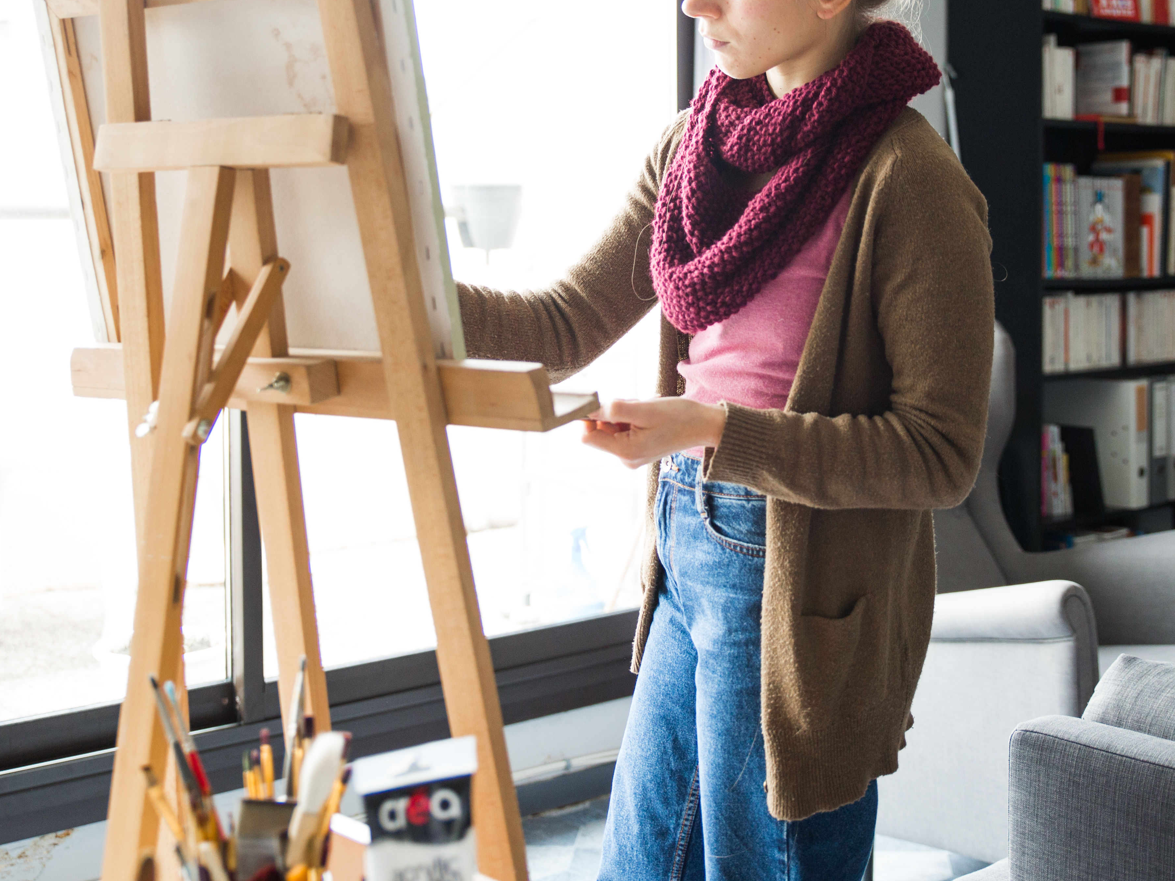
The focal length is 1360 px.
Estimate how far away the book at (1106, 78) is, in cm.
359.4
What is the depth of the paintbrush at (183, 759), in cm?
81.8
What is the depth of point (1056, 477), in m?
3.47
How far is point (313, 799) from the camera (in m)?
0.74
